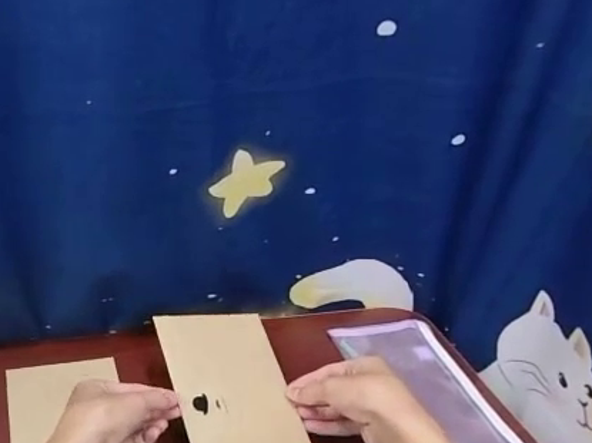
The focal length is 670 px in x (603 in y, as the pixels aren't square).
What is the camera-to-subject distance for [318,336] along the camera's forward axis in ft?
2.491

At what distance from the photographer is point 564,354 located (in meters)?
0.629

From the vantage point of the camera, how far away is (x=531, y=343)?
0.684 m

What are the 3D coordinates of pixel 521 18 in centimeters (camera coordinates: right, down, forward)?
(17.9, -18.4, 63.4)

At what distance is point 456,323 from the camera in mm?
791

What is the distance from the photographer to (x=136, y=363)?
26.03 inches

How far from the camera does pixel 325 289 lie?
0.781 metres

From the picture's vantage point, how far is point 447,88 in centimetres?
66.0

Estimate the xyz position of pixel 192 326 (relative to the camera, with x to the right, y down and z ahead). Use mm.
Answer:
(-95, 107, 614)

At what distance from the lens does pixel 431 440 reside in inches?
19.04

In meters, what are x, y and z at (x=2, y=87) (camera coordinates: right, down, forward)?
(-0.215, -0.111, 0.478)

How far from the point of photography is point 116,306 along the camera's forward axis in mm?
660
